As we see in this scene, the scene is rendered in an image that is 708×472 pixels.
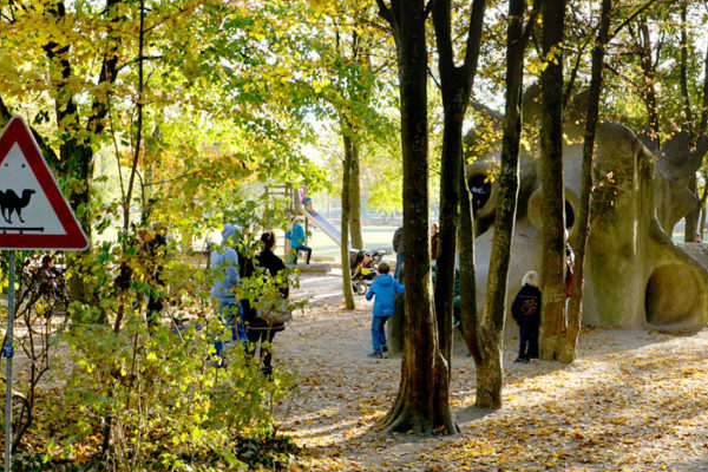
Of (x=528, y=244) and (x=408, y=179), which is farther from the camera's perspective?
(x=528, y=244)

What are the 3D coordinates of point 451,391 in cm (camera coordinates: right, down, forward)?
(117, 186, 1120)

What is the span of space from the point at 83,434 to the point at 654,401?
22.7ft

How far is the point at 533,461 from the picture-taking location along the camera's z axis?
25.7 feet

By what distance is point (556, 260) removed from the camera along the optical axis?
12.5 m

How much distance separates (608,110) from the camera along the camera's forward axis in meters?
24.6

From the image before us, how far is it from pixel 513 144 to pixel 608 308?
7934mm

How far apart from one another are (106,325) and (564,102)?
7.76 m

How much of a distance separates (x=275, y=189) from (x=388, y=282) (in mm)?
22135

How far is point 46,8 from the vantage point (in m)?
7.08

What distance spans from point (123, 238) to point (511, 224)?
5197mm

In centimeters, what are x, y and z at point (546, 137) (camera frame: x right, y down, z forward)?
(248, -126, 1186)

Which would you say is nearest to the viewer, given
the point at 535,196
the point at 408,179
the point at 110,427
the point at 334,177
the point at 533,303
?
the point at 110,427

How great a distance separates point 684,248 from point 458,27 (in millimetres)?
9425

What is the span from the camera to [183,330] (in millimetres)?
6409

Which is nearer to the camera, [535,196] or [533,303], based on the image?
[533,303]

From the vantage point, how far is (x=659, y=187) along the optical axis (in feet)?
73.0

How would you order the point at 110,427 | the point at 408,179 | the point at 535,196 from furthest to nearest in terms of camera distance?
the point at 535,196
the point at 408,179
the point at 110,427

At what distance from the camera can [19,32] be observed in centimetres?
644

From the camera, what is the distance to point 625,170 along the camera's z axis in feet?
55.4

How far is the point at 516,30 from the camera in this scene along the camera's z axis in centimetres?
1033

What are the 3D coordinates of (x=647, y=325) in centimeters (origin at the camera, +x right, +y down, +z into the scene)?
(563, 171, 1767)

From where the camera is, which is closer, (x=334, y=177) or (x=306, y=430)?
(x=306, y=430)
